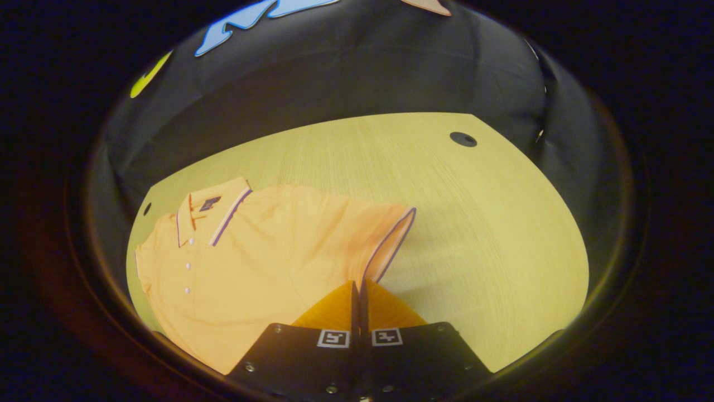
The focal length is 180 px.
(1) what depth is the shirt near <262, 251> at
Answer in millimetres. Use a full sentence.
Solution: The shirt near <262, 251> is at a depth of 175 mm.
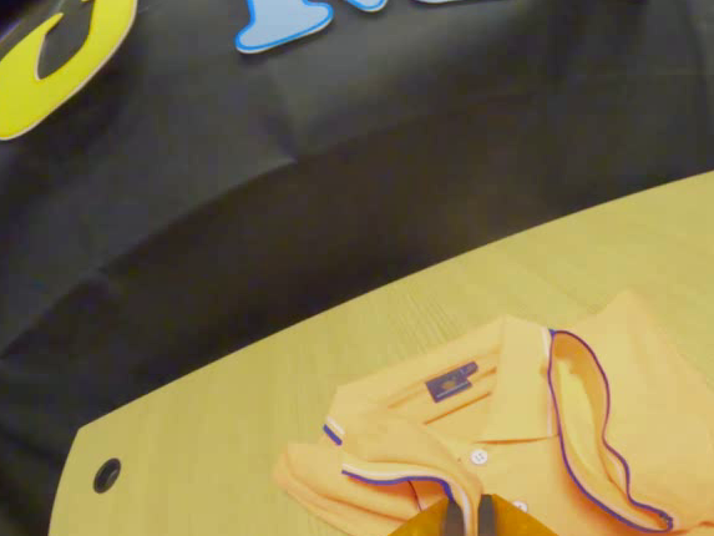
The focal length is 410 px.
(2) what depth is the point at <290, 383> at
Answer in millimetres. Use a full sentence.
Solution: The point at <290, 383> is at a depth of 368 mm.
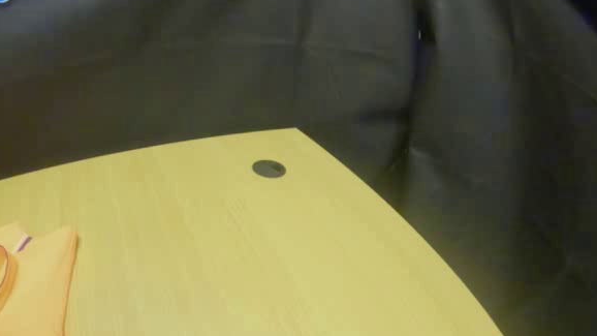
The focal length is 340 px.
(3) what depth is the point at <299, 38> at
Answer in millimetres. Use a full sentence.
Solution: The point at <299, 38> is at a depth of 634 mm.
